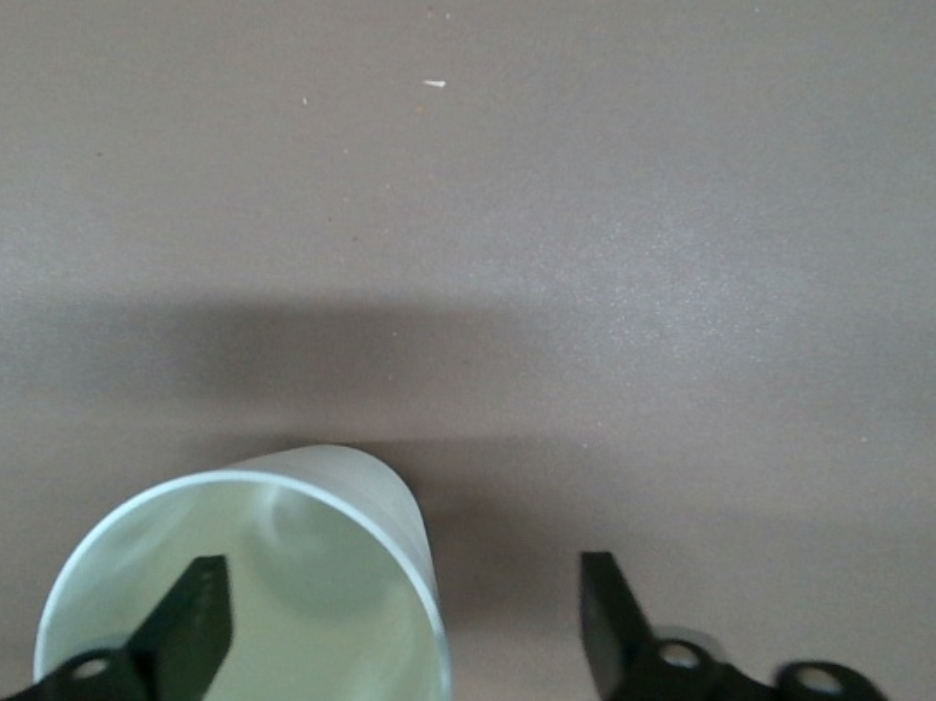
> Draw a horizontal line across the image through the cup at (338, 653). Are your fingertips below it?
no
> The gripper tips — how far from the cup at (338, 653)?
4.4 cm
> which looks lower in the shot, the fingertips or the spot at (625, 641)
the spot at (625, 641)
